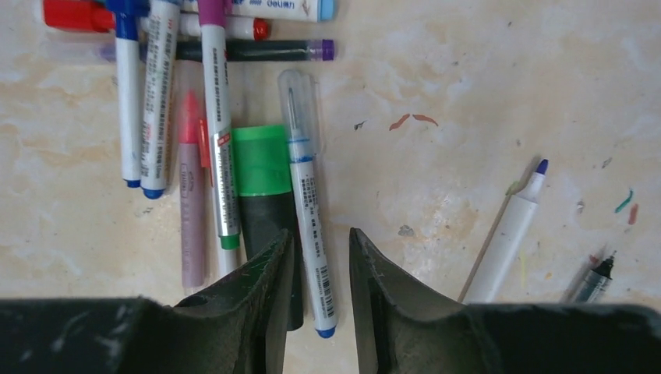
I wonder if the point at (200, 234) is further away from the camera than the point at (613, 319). Yes
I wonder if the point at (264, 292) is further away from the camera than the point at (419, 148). No
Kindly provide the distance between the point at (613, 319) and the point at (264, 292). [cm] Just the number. 6.6
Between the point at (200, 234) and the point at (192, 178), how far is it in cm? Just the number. 3.0
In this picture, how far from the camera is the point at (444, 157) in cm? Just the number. 16.4
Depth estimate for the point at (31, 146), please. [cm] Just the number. 18.1
